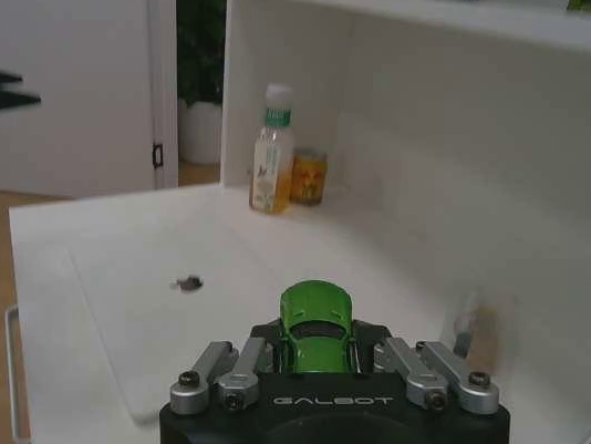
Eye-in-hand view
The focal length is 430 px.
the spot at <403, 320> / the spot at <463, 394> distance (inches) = 16.0
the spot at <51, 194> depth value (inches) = 84.7
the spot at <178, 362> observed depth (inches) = 15.9
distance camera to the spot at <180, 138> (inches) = 100.8
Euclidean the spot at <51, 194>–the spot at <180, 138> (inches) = 30.1
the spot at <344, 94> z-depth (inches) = 31.7
